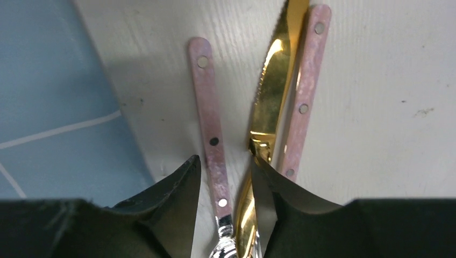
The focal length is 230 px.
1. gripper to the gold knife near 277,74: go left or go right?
right
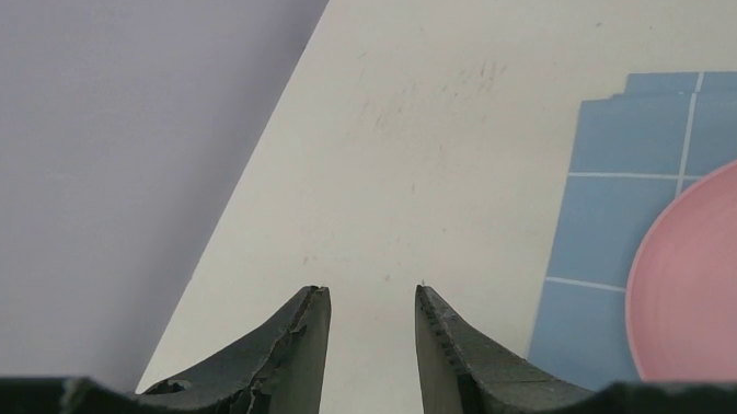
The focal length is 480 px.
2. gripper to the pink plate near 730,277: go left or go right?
right
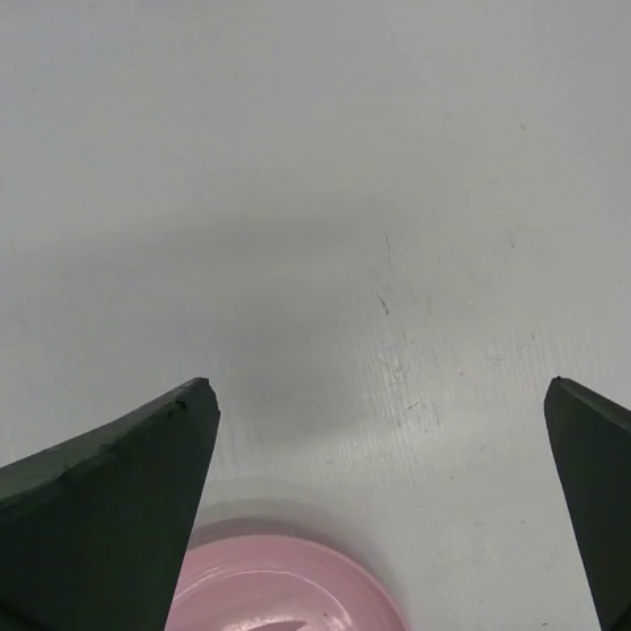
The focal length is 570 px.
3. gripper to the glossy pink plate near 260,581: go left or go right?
left
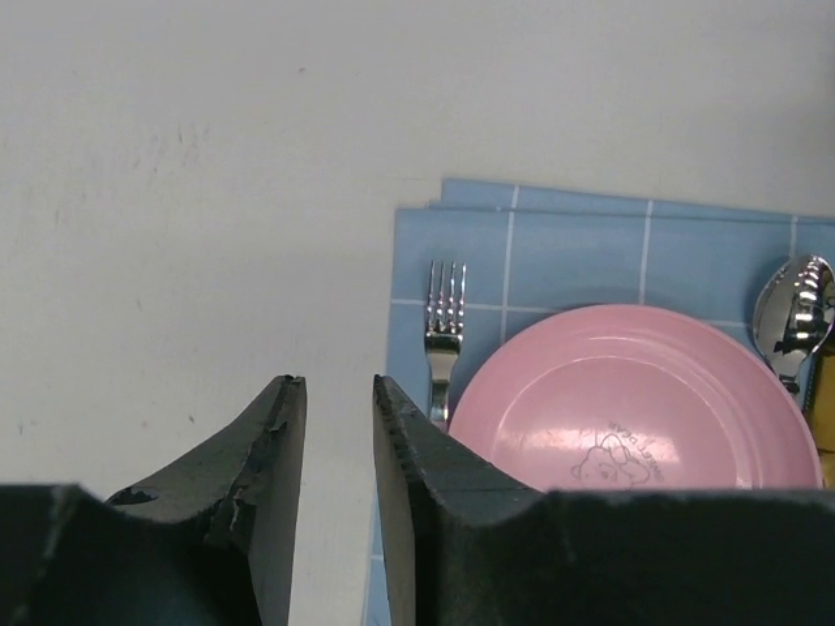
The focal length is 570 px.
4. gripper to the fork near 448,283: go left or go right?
right
